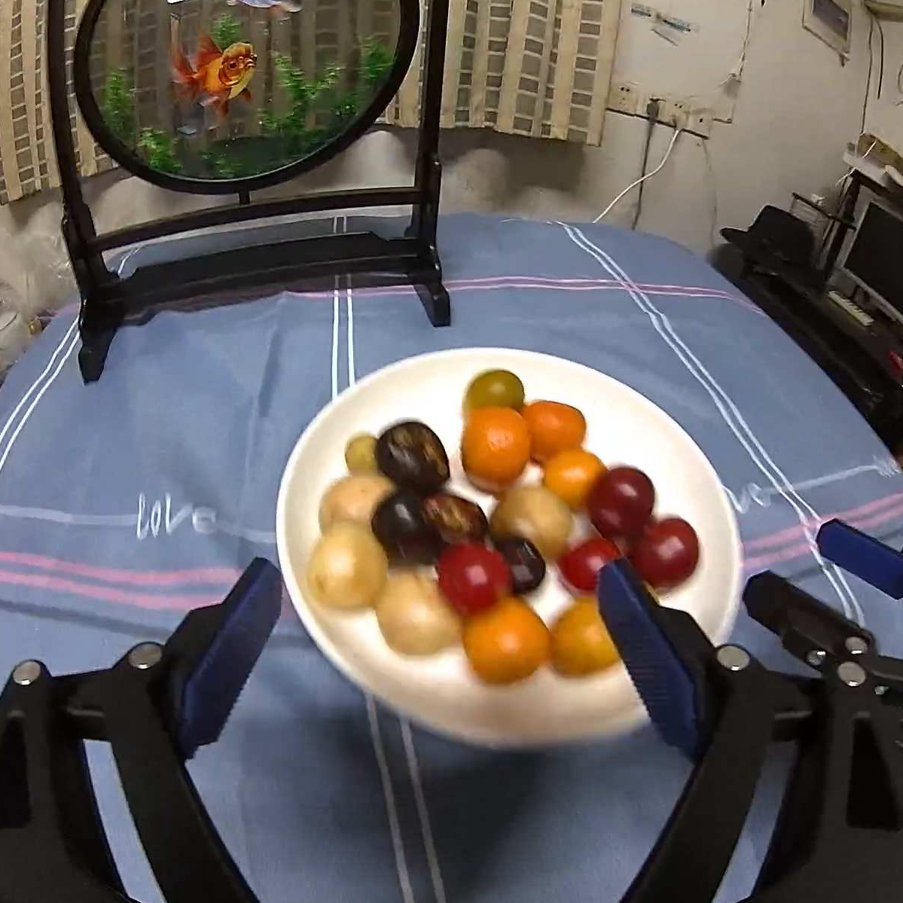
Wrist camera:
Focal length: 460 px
(1) The camera defines the axes x right, y down, z forward. What's the position of the round goldfish screen relative to it in mm?
Solution: (-155, -301, 270)
(2) What would the coordinates of the orange mandarin be in the camera's reference frame (x right, y down, z forward), in mm?
Solution: (32, 4, 247)
